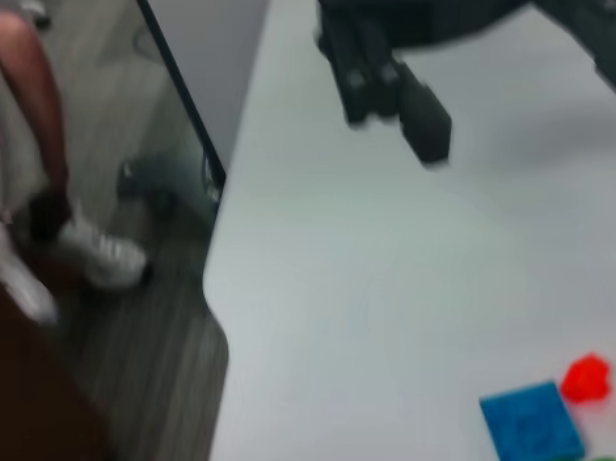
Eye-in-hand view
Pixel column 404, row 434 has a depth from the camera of 33.5 centimeters.
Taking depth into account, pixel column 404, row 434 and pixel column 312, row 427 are 4.1 centimeters apart.
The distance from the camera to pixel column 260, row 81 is 56.4 centimeters.
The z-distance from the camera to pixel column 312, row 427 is 34.9 centimeters.
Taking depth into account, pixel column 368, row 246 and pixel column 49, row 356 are 85.6 centimeters apart.
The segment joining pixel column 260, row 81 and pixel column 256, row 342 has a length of 23.5 centimeters.
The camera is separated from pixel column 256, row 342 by 39.3 centimeters.
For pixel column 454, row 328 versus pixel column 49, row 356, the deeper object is pixel column 49, row 356.
